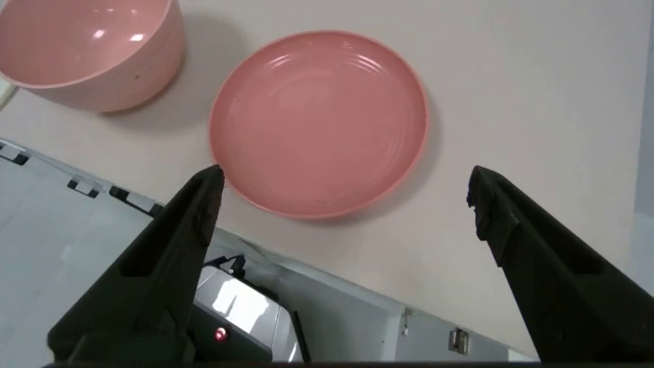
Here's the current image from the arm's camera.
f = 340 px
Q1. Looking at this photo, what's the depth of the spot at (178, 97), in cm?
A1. 29.5 centimetres

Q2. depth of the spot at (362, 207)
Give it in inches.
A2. 8.8 inches

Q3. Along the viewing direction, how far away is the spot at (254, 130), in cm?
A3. 27.3 centimetres

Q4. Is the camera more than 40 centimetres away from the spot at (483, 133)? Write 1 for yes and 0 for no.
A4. 0

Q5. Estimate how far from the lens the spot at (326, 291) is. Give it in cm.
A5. 94.5 centimetres

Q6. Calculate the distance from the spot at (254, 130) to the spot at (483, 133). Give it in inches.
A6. 7.0 inches

